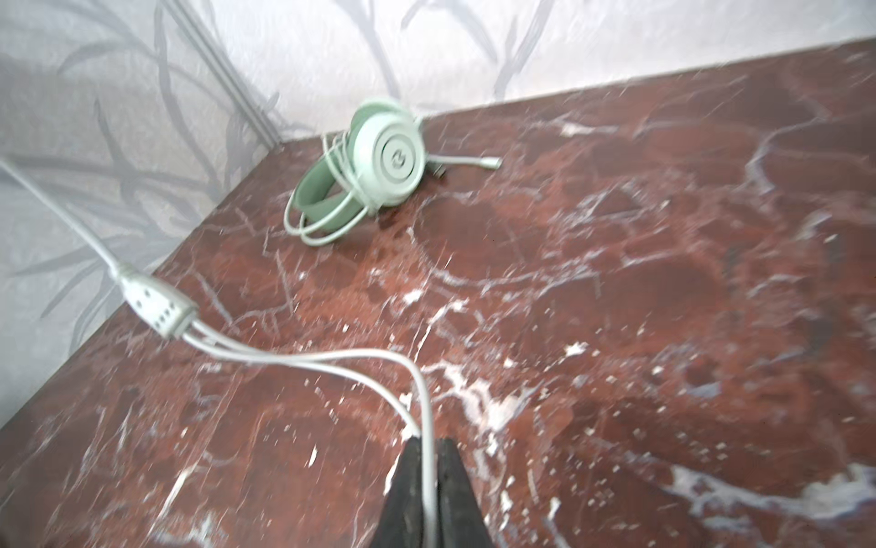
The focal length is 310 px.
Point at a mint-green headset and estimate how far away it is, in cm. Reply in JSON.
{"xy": [375, 158], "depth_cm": 36.9}
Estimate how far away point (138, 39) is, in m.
0.582
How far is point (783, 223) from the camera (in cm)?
24.1
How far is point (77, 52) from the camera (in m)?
0.519
